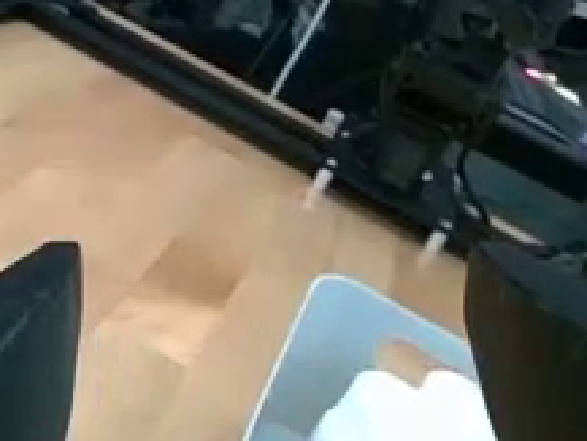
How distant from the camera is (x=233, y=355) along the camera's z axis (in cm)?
46.4

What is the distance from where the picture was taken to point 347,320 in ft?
1.312

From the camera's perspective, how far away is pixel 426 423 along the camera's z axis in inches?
13.70

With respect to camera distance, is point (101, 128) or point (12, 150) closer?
point (12, 150)

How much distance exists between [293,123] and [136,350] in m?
0.433

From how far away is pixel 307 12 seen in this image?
109.5 centimetres

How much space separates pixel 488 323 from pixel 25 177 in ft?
1.488

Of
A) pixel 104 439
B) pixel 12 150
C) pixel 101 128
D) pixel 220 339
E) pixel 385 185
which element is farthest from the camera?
pixel 385 185

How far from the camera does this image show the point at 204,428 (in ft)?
1.307

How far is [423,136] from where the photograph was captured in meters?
0.762

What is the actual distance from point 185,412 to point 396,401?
0.340ft

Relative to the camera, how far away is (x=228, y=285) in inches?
20.85

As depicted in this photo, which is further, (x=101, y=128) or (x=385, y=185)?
(x=385, y=185)

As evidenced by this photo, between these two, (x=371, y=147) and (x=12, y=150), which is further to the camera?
(x=371, y=147)

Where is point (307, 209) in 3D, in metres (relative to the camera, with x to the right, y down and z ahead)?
(0.008, -0.010, 0.706)

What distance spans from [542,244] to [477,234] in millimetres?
65

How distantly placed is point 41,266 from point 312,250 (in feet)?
1.785

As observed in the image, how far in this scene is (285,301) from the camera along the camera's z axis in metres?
0.546

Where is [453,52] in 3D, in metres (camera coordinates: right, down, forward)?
(0.126, -0.136, 0.720)

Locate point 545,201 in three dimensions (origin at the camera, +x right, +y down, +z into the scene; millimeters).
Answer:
(306, -27, 1146)

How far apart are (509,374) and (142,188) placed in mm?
507

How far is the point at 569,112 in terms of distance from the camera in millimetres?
1274

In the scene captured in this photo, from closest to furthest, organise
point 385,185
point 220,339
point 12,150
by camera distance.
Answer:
point 220,339, point 12,150, point 385,185
